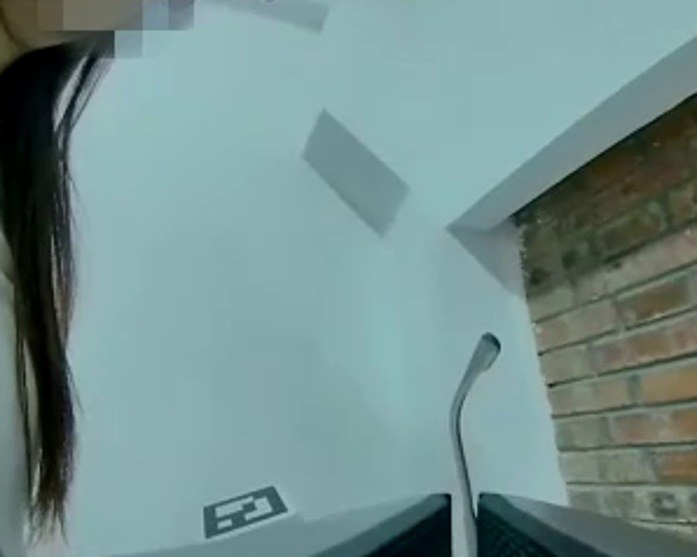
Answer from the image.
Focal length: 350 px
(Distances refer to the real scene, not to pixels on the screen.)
Operator: How far would I have to move to get from the spot at x=679, y=415 to the spot at x=438, y=190 in a straight line? A rough figure will do. Say it as you would aloud.
Robot: fifty-four centimetres
Operator: Work out how far the spot at x=260, y=218 is from the spot at x=370, y=73. A rough figure will do. Say it as you would aloud.
Robot: thirty-nine centimetres
Operator: Estimate the camera's range to the spot at x=370, y=73. A rough figure will do. Say it as you would aloud.
Robot: seventy-five centimetres
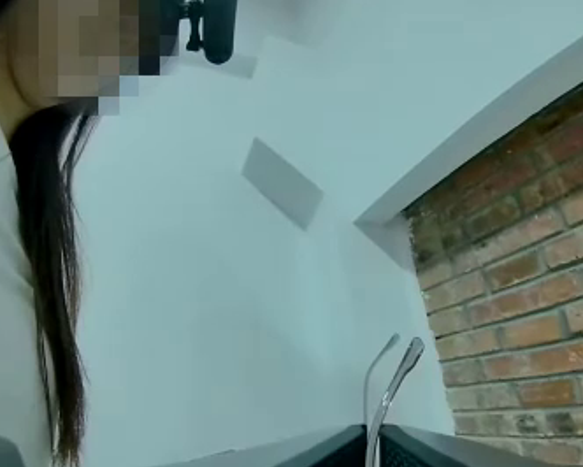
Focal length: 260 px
Operator: How far would I have to move to get from the spot at x=525, y=453 to the spot at x=503, y=230 in a straight line? A rough figure will do. Say it as you would aloud.
Robot: forty-six centimetres
Operator: Work out how far the spot at x=153, y=273 is from the spot at x=459, y=273. A rough figure will do. Say it as you would aloud.
Robot: sixty-eight centimetres
Operator: Estimate the camera's range to the spot at x=459, y=273. A rough figure will do. Say it as you would aloud.
Robot: forty-nine centimetres
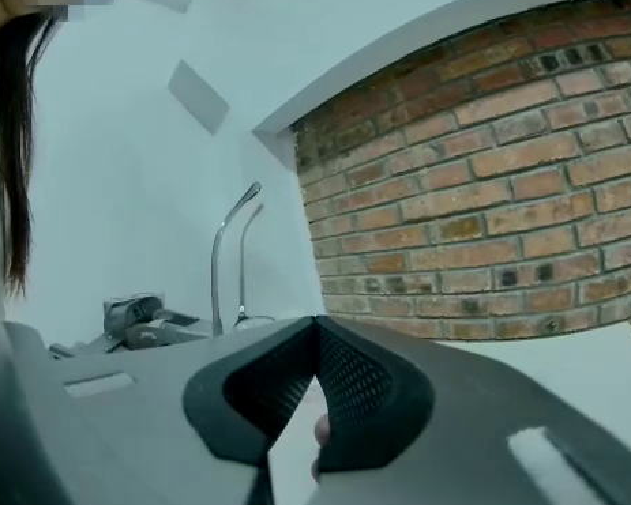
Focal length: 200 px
Operator: How far would I have to move to get from the spot at x=481, y=347 to the spot at x=229, y=291 in a straight line? A rough figure will do. Say it as you would aloud.
Robot: sixty-four centimetres
Operator: Work out how far the spot at x=489, y=193 is from the spot at x=465, y=76. A rough figure will do. Say it as you would aloud.
Robot: twenty-eight centimetres
Operator: Estimate the camera's range to the spot at x=229, y=291. A rough figure will do. Say it as you would aloud.
Robot: fifty-five centimetres
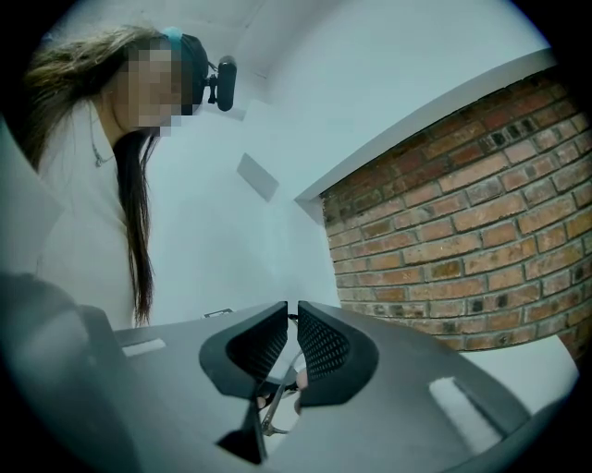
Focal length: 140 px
Operator: How far would I have to move to get from the spot at x=382, y=211 to the spot at x=205, y=244 in a straight line? A rough figure will do. Say it as you would aloud.
Robot: sixty-nine centimetres
Operator: Work out how far the spot at x=348, y=208 is from the spot at x=192, y=285. A rough figure will do. Say it as you would aloud.
Robot: seventy centimetres
Operator: Estimate the camera's range to the spot at x=382, y=211. A rough figure will do. Say it as you would aloud.
Robot: forty-six centimetres
